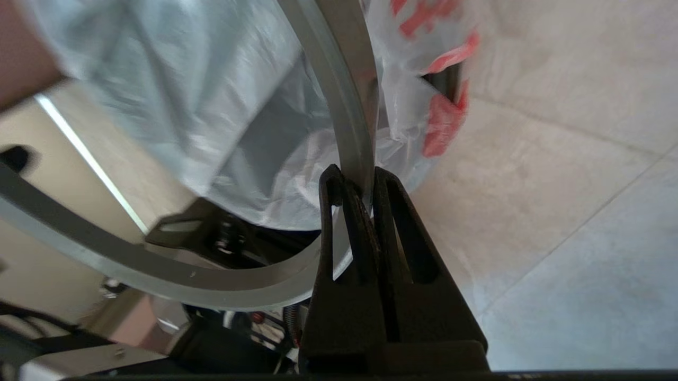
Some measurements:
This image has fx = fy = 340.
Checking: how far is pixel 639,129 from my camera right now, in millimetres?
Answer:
371 millimetres
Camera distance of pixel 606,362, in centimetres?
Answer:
66.2 centimetres
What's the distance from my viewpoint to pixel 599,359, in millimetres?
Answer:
675 millimetres
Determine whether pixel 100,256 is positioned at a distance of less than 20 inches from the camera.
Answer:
Yes
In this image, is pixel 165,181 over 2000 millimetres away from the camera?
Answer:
No
